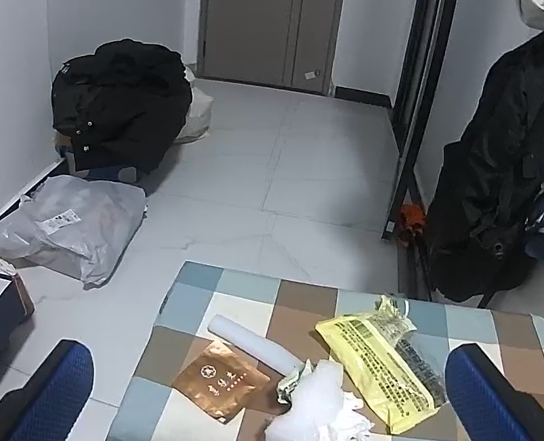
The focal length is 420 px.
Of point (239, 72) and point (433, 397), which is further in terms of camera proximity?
point (239, 72)

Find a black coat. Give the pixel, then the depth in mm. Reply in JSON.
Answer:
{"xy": [505, 176], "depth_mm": 522}

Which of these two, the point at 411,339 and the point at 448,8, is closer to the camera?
the point at 411,339

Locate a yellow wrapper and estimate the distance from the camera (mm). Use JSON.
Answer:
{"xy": [379, 364], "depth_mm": 338}

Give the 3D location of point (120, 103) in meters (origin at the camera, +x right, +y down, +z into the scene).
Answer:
(-0.408, -0.321, 1.051)

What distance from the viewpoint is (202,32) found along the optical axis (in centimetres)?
230.9

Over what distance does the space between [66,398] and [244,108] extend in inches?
81.28

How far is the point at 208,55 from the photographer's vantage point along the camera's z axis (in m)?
2.412

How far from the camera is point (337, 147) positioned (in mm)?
1784

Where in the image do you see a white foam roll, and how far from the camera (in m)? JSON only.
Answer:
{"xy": [254, 341], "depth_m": 0.357}

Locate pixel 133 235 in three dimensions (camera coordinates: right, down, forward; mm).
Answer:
(-384, 41, 1119)

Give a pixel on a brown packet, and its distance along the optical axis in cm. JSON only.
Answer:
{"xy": [222, 378], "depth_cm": 32.8}

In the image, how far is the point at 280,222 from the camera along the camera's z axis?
1.265 m

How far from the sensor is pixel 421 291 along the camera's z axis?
1.027 m

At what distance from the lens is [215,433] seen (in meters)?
0.288

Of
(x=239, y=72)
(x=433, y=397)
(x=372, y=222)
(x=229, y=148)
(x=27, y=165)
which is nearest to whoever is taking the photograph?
(x=433, y=397)

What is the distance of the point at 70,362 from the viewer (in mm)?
92

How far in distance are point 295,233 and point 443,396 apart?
91.3 cm

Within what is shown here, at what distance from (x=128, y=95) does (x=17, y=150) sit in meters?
0.372

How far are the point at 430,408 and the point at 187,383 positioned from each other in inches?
8.12

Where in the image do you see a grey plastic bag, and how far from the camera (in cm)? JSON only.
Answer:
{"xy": [78, 230], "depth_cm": 91.6}

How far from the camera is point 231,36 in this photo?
7.645 feet
